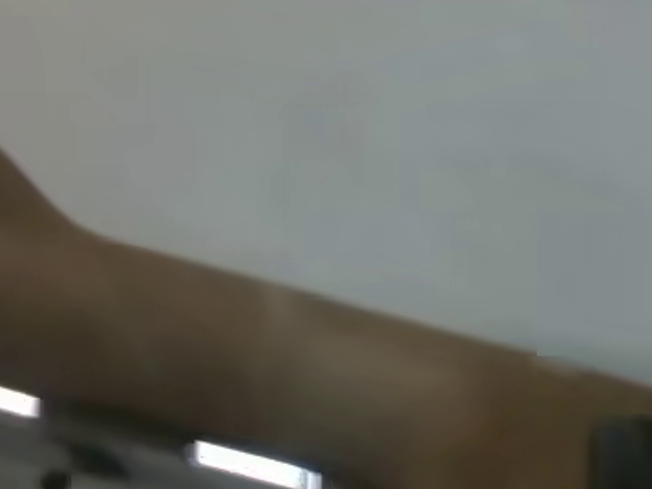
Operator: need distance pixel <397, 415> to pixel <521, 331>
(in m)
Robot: about 0.052 meters
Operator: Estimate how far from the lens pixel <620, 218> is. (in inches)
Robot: about 15.2 inches
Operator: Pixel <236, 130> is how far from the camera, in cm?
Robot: about 39.9 centimeters
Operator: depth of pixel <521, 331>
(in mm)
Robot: about 387 millimeters
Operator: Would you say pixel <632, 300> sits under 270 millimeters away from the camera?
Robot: no
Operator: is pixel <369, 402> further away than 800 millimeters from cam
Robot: no
